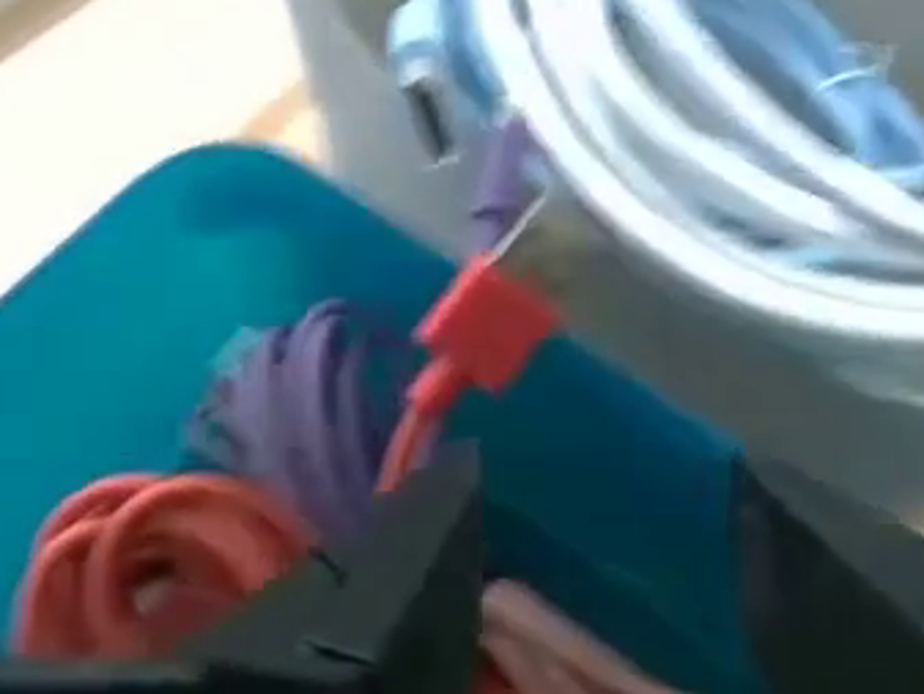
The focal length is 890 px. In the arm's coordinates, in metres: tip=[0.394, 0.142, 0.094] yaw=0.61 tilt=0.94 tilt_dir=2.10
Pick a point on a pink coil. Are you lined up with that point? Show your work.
Pink coil: pixel (568, 665)
Spot straight below the gripper: (557, 627)
Error right in the picture ≈ 0.002 m
Error up in the picture ≈ -0.006 m
Picture right, in the arm's axes = (cos(yaw), sin(yaw)) = (cos(0.61), sin(0.61)) = (0.820, 0.573)
Picture up, in the arm's axes = (-sin(yaw), cos(yaw)) = (-0.573, 0.820)
Move = error right · picture right + error up · picture up = 0.002 · (0.820, 0.573) + (-0.006) · (-0.573, 0.820) = (0.005, -0.004) m
Goal = tip + move = (0.394, 0.142) + (0.005, -0.004) = (0.399, 0.138) m
Distance to move = √(0.005² + (-0.004)²) = 0.006 m
Lined up (within 0.02 m)? 0.006 < 0.02, so yes
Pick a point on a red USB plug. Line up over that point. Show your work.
Red USB plug: pixel (483, 316)
Spot straight below the gripper: (557, 627)
Error right in the picture ≈ -0.017 m
Error up in the picture ≈ 0.031 m
Picture right, in the arm's axes = (cos(yaw), sin(yaw)) = (cos(0.61), sin(0.61)) = (0.820, 0.573)
Picture up, in the arm's axes = (-sin(yaw), cos(yaw)) = (-0.573, 0.820)
Move = error right · picture right + error up · picture up = -0.017 · (0.820, 0.573) + 0.031 · (-0.573, 0.820) = (-0.032, 0.016) m
Goal = tip + move = (0.394, 0.142) + (-0.032, 0.016) = (0.362, 0.158) m
Distance to move = √((-0.032)² + 0.016²) = 0.036 m
Lined up before moving (within 0.02 m)? 0.036 ≥ 0.02, so no
